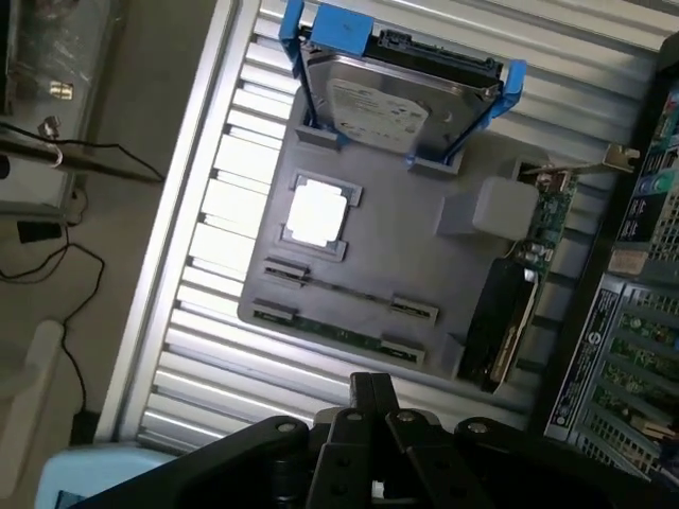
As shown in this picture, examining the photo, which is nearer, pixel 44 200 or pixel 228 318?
pixel 228 318

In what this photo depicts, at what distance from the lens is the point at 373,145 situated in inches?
13.23

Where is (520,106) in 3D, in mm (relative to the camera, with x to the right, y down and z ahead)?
(153, -129, 349)

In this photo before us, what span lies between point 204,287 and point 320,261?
0.357 ft

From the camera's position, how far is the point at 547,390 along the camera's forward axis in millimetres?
345

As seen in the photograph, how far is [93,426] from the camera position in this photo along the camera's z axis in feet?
4.20

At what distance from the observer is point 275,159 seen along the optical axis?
1.173 ft

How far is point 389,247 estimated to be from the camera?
1.150 ft

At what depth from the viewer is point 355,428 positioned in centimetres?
10.3

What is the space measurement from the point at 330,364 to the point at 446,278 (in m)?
0.12

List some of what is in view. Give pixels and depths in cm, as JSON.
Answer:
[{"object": "grey parts tray", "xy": [403, 255], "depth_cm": 35.0}, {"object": "hard drive", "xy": [393, 95], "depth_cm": 22.7}, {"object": "ram", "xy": [340, 332], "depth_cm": 34.8}]

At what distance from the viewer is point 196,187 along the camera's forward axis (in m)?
0.36

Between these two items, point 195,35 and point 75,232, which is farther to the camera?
point 75,232

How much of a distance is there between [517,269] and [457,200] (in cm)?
6.3

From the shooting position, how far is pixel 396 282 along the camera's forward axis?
351 millimetres

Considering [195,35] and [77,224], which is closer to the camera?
[195,35]

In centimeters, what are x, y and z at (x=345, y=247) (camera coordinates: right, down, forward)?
(0.5, -1.0, 34.9)

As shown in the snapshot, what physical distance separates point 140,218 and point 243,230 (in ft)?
3.29
